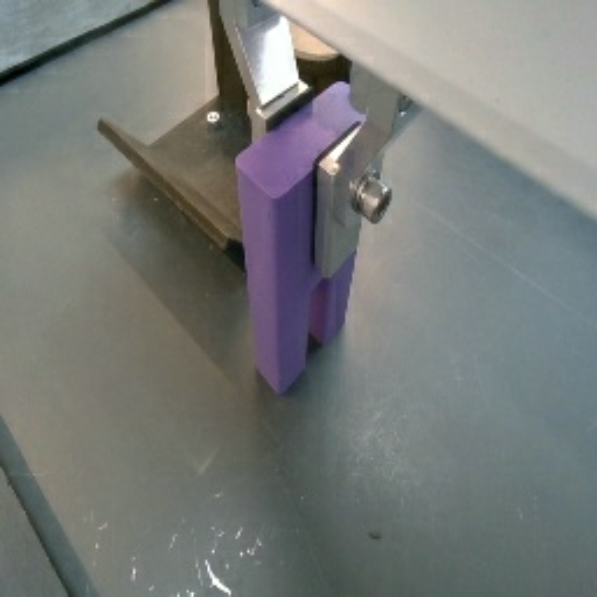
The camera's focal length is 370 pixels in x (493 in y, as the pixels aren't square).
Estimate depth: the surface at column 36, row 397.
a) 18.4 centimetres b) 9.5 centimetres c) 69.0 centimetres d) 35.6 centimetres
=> a) 18.4 centimetres
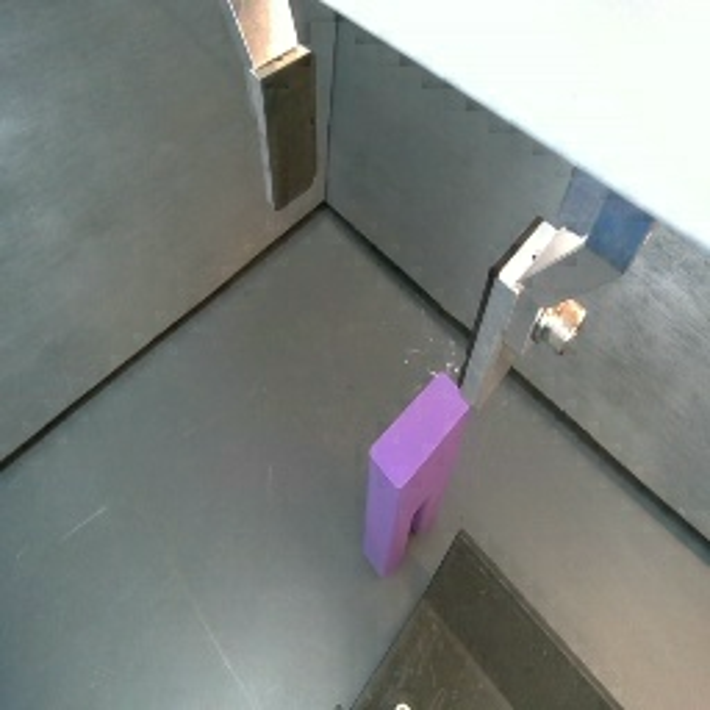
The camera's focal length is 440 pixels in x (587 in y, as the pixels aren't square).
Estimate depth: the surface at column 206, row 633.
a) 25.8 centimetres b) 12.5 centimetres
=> a) 25.8 centimetres
